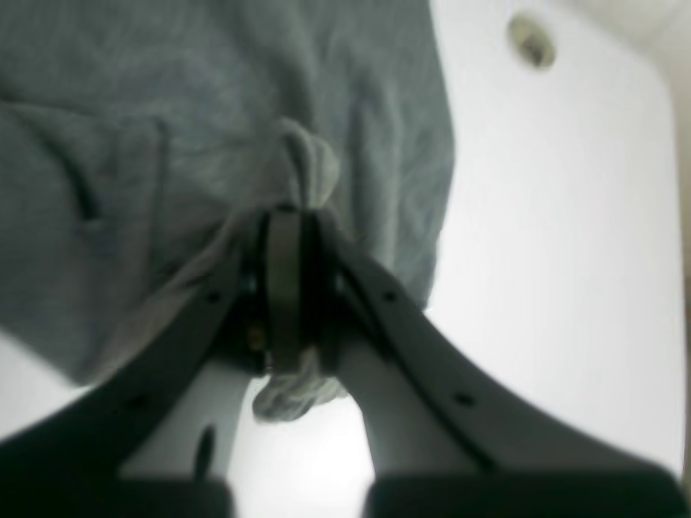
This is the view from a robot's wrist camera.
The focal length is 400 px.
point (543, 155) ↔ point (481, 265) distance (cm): 15.4
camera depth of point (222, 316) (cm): 7.7
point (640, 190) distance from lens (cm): 48.6
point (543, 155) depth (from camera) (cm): 42.7
